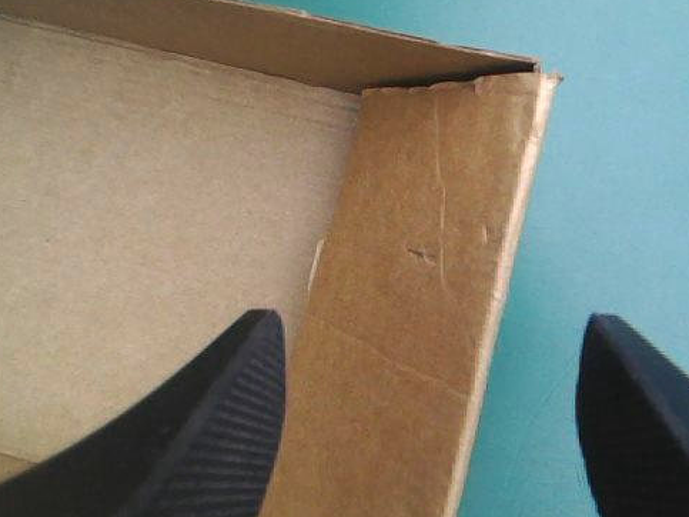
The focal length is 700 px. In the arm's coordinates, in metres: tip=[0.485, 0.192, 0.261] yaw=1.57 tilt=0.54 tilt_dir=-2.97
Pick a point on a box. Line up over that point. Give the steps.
Box: at (194, 159)
Where the gripper would land: (453, 338)
Error right in the image: about -0.114 m
Error up in the image: about 0.066 m
Image right, in the arm's axes = (cos(yaw), sin(yaw)) = (cos(1.57), sin(1.57)) = (0.001, 1.000)
Image up, in the arm's axes = (-sin(yaw), cos(yaw)) = (-1.000, 0.001)
Move = error right * image right + error up * image up = -0.114 * (0.001, 1.000) + 0.066 * (-1.000, 0.001) = (-0.066, -0.114) m
New position = tip + move = (0.485, 0.192) + (-0.066, -0.114) = (0.419, 0.078) m
Length of the move = sqrt((-0.066)^2 + (-0.114)^2) = 0.132 m
Already lined up (within 0.02 m)? 0.132 >= 0.02, so no
